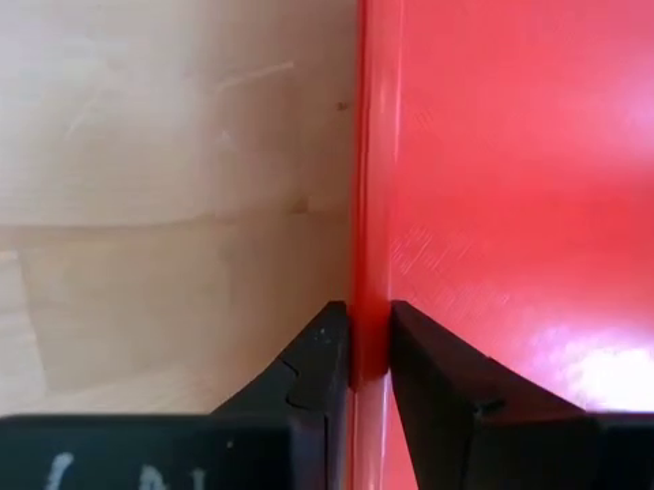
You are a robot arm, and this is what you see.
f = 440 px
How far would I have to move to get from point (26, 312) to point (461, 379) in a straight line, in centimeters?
12.6 cm
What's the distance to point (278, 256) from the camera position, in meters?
0.163 m
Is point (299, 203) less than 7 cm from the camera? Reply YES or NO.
NO
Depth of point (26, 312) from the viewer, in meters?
0.129 m
